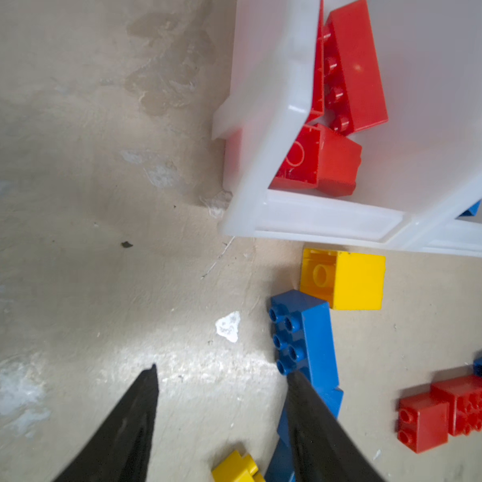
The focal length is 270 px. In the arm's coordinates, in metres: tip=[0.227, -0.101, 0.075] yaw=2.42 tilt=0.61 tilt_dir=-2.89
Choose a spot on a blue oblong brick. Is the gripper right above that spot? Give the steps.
Blue oblong brick: pixel (304, 333)
Going straight down, the gripper lands at: (180, 333)
Offset right in the image ≈ 0.060 m
Offset up in the image ≈ 0.001 m
Image right, in the arm's axes = (cos(yaw), sin(yaw)) = (cos(2.42), sin(2.42)) = (-0.751, 0.661)
Image up, in the arm's axes = (-sin(yaw), cos(yaw)) = (-0.661, -0.751)
Move = offset right × image right + offset up × image up = 0.060 × (-0.751, 0.661) + 0.001 × (-0.661, -0.751) = (-0.046, 0.039) m
Target = tip + move = (0.227, -0.101) + (-0.046, 0.039) = (0.181, -0.062) m
Distance to move = √((-0.046)² + 0.039²) = 0.060 m
Lined up (within 0.02 m)? 0.060 ≥ 0.02, so no
